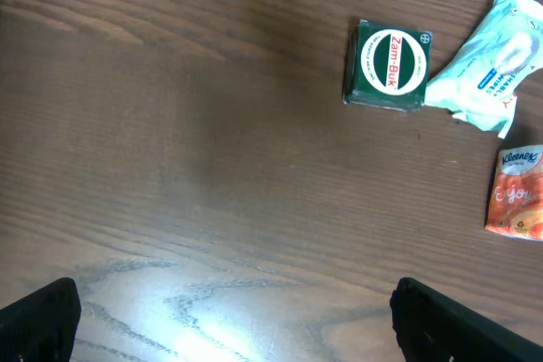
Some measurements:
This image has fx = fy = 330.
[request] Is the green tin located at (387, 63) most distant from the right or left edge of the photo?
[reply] Left.
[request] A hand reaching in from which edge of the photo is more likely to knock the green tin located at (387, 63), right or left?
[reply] Right.
